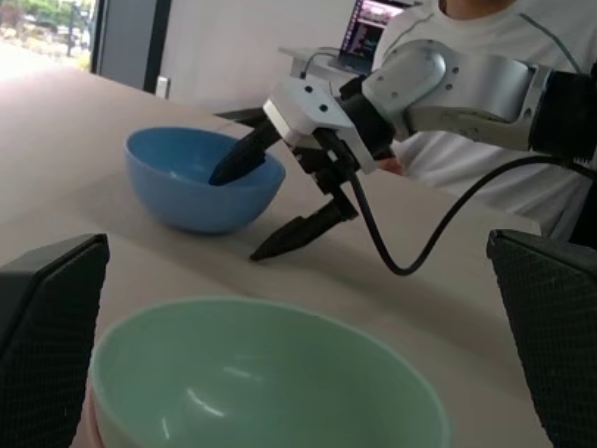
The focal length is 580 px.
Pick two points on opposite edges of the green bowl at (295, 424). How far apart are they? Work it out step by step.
Real size ≈ 12.7 cm
Edges: (97, 424), (447, 424)
Size in the image = 447 − 97 = 350 px
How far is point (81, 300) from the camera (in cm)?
8.9
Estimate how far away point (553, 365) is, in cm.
8.2
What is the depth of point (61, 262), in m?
0.08
